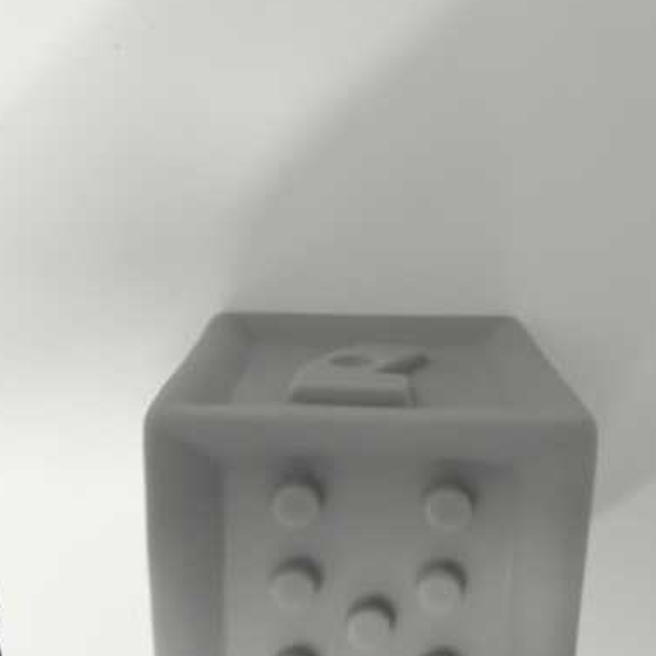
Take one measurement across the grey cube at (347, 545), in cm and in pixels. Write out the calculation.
Actual size ≈ 5.4 cm
Edges: (149, 540), (585, 551)
Size in the image = √((585 − 149)² + (551 − 540)²) = 436 px
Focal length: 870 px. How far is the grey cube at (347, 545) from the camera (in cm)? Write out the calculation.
Distance = focal length × actual size / size in the image = 870 × 5.4 / 436 = 10.8 cm
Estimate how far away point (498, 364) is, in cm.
13.5
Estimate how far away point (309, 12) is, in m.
0.14
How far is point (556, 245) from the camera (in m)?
0.15
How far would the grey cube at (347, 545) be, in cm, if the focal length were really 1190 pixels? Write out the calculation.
Distance = focal length × actual size / size in the image = 1190 × 5.4 / 436 = 14.7 cm
